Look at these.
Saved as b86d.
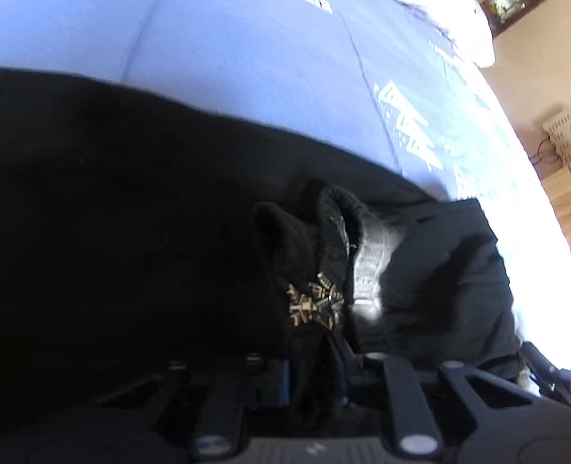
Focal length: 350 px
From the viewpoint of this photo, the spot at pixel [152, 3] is 0.247 metres away.
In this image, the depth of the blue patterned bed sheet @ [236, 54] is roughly 0.269 metres.
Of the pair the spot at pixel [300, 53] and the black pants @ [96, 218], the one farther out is the spot at pixel [300, 53].
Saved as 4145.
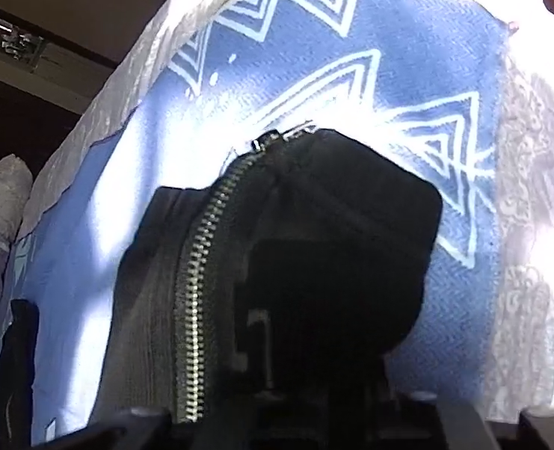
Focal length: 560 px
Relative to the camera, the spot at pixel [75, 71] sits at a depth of 2.717 metres.
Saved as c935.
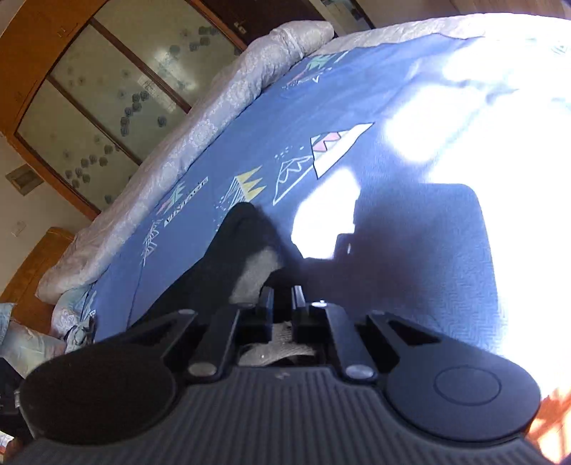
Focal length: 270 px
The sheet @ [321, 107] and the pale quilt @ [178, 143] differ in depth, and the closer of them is the sheet.
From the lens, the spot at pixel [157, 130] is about 1.851 metres away.
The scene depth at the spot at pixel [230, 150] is 0.573 metres.
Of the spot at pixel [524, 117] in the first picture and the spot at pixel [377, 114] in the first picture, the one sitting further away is the spot at pixel [524, 117] in the first picture.
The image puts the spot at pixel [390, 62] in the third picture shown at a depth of 0.313 metres.
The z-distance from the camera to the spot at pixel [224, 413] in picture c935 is 0.043 metres.
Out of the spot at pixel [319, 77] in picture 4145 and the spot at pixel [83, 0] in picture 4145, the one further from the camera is the spot at pixel [83, 0] in picture 4145.
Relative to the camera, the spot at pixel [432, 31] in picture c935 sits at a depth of 0.302 metres.
